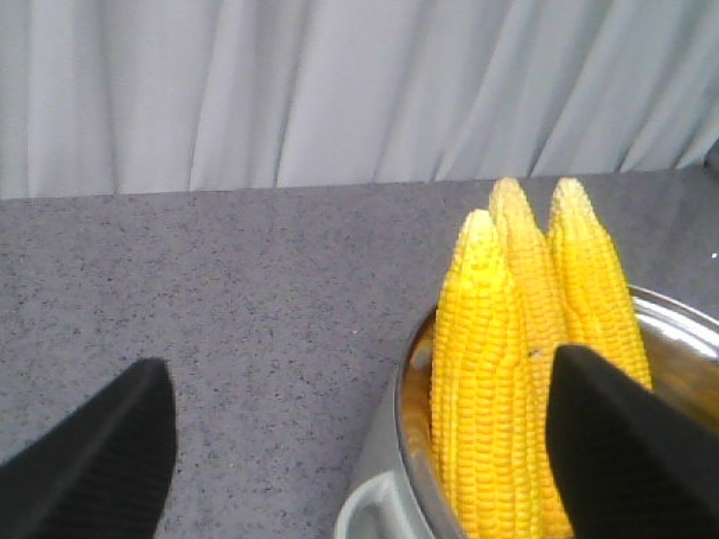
What's the camera depth reading for the surface at (495,41) (inches)? Just the number. Answer: 25.4
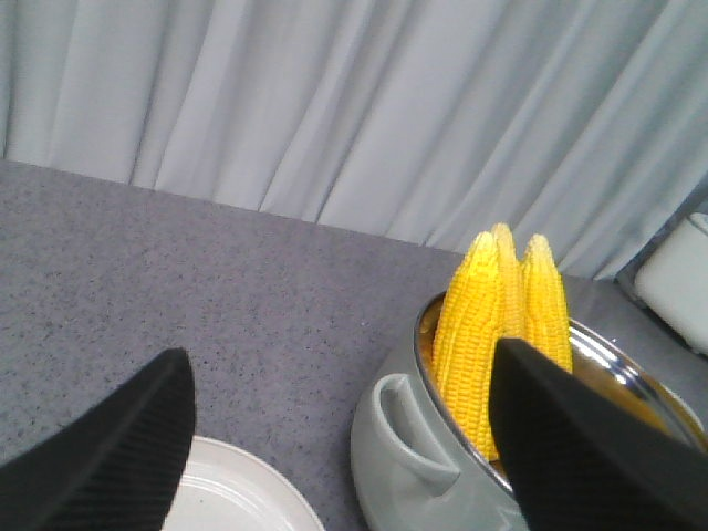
What's the camera depth reading for the surface at (593,298) (inches)? Just the number. Answer: 35.5
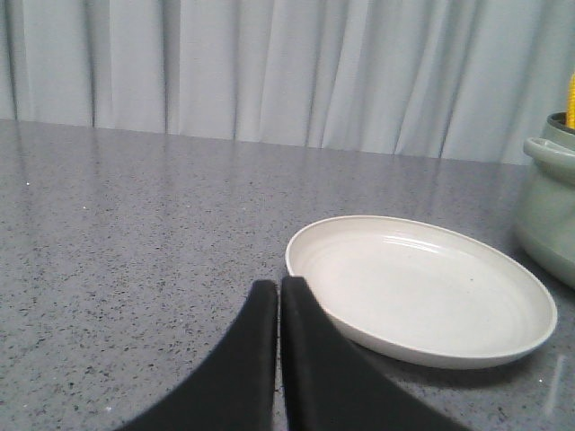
What's the camera depth reading for the surface at (392,87) (inches)? Just the number. Answer: 30.2
